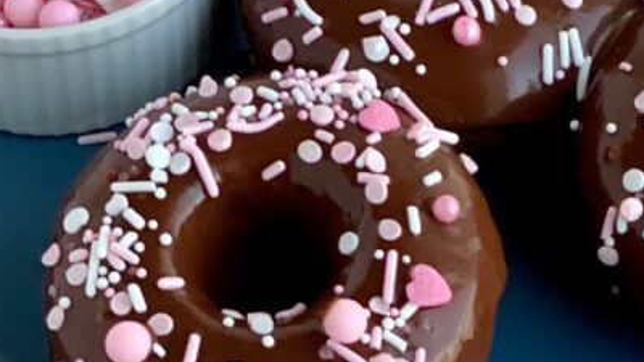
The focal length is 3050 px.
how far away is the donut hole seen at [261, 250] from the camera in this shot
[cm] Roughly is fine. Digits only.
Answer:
52
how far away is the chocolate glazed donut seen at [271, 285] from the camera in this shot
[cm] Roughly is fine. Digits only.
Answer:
52
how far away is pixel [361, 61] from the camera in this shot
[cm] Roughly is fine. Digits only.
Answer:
52
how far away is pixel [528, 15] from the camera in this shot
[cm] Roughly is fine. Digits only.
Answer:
53
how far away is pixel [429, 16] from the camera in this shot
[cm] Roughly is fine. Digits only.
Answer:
53
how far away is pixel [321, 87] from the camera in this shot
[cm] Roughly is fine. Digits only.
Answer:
52
